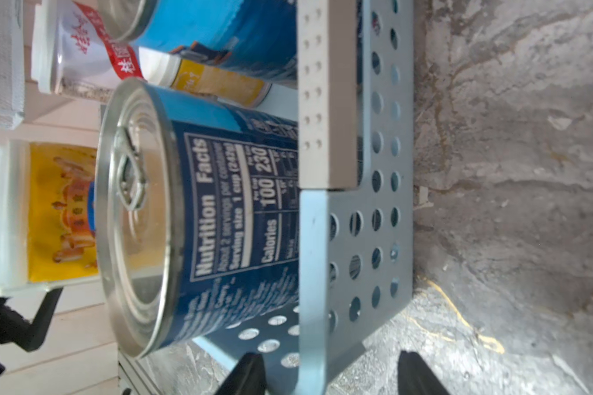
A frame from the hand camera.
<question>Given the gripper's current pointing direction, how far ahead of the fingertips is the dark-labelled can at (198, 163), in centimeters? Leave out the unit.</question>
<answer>2.6</answer>
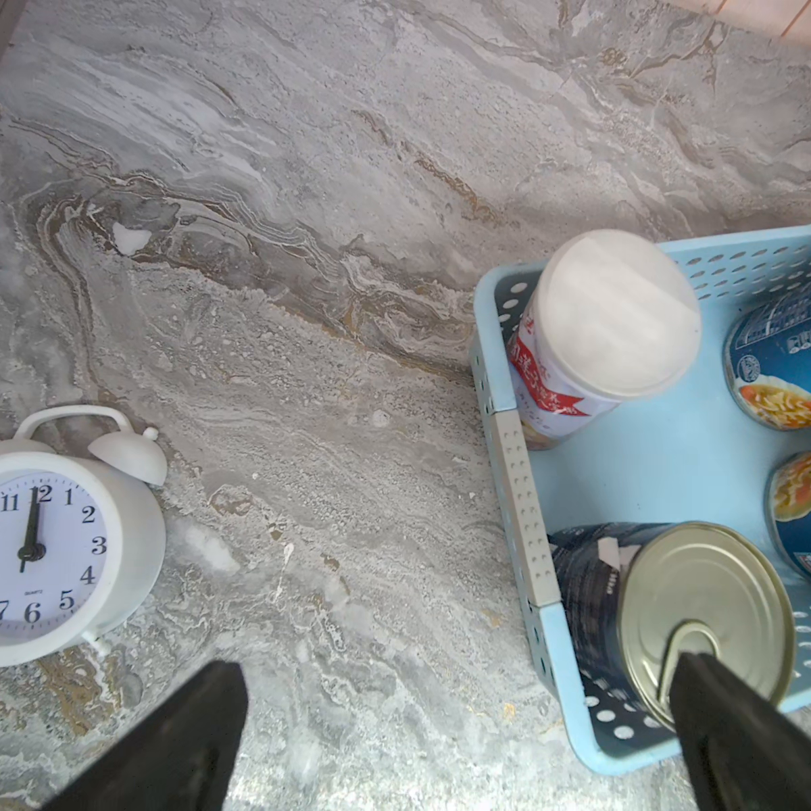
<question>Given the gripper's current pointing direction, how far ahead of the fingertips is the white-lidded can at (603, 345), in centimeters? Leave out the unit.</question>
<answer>9.9</answer>
